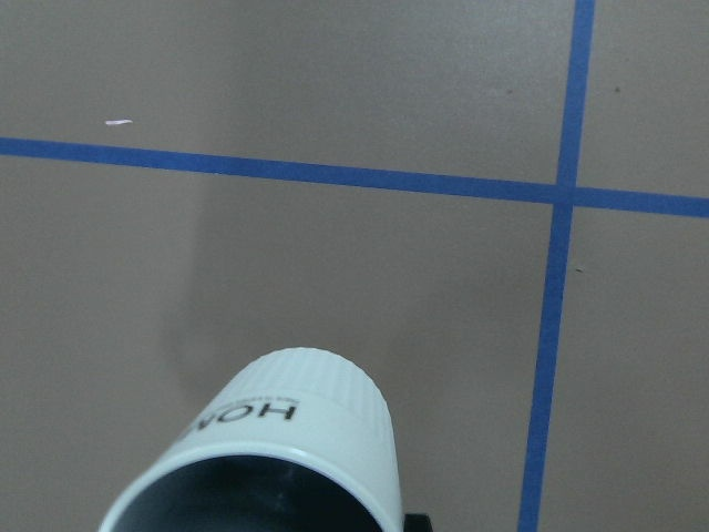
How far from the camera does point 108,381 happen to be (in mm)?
291

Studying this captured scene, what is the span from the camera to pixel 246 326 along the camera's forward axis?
0.935 ft

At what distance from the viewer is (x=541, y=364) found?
0.892 feet

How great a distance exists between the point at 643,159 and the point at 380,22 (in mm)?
157

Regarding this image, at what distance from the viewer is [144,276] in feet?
0.951

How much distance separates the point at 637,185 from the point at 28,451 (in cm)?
36.9

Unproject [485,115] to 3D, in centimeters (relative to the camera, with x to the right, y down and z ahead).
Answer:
(6.9, -7.9, 27.4)

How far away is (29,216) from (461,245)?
0.247 m

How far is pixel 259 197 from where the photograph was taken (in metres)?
0.284

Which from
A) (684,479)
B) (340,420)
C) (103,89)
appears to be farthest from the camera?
(103,89)

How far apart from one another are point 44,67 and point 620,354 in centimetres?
35.8

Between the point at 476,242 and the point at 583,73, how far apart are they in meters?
0.104

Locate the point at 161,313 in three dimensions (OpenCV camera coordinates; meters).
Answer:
(-0.110, 0.028, 0.289)

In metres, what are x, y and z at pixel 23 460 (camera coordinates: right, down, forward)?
(-0.192, 0.113, 0.295)

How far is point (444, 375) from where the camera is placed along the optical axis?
276mm

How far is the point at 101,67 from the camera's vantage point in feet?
0.956

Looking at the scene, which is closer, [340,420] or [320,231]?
[340,420]

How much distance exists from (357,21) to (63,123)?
0.177 m

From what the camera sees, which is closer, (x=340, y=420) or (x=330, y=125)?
(x=340, y=420)

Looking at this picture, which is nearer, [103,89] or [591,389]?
[591,389]

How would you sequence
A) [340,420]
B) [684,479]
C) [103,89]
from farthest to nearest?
[103,89] → [684,479] → [340,420]

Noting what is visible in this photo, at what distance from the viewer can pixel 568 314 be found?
0.271 metres

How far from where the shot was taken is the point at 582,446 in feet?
0.887
